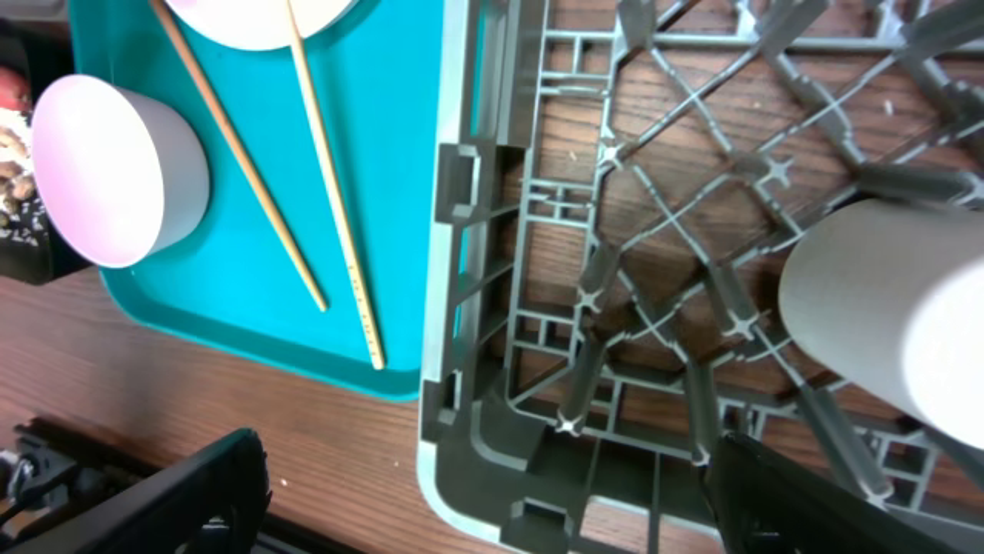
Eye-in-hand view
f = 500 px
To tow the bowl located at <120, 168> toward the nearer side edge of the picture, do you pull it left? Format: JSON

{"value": "yes"}

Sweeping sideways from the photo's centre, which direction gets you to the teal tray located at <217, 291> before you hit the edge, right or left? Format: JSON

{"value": "left"}

